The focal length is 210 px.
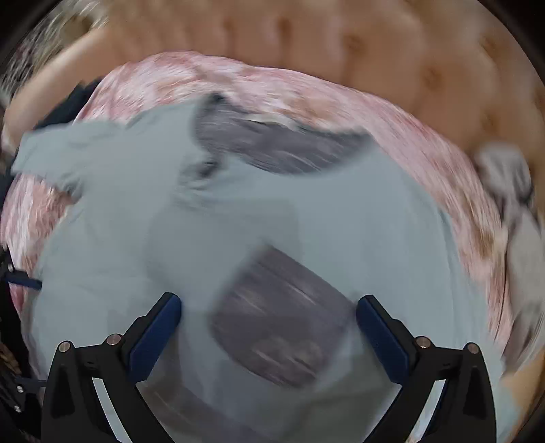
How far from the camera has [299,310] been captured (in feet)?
0.343

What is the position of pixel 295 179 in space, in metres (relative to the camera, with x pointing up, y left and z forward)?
(0.037, -0.017, 0.138)

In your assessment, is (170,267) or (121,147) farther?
(121,147)

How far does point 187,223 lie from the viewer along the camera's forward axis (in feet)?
0.411

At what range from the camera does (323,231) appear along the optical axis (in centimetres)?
12.2

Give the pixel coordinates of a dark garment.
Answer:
(64, 105)

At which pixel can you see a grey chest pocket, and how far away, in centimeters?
(279, 317), 10.3 centimeters

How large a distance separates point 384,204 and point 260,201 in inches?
3.37

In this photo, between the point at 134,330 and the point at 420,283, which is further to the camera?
the point at 420,283

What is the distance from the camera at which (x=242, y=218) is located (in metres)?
0.126

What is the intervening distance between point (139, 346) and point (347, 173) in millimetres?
160

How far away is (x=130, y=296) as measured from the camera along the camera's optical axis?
0.107m

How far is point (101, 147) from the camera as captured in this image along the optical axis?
0.168m

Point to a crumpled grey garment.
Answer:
(511, 190)

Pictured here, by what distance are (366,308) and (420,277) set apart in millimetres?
52

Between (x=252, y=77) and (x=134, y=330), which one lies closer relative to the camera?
(x=134, y=330)

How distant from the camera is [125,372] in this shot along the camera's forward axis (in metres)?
0.047

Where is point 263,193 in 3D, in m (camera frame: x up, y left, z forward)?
(0.026, 0.004, 0.133)

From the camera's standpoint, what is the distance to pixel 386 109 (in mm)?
226

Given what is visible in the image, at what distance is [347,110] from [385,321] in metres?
0.218
